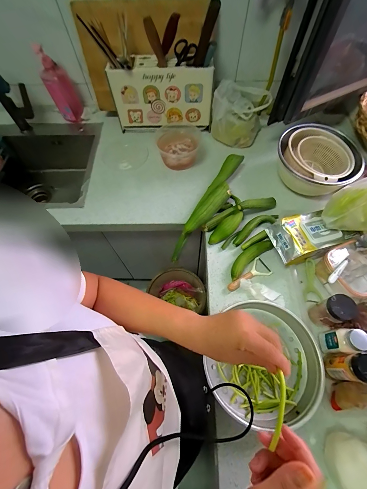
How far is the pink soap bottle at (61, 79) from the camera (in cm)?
88.1
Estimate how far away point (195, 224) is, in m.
0.677
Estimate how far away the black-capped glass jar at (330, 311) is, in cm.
55.9
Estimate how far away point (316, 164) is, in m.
0.695
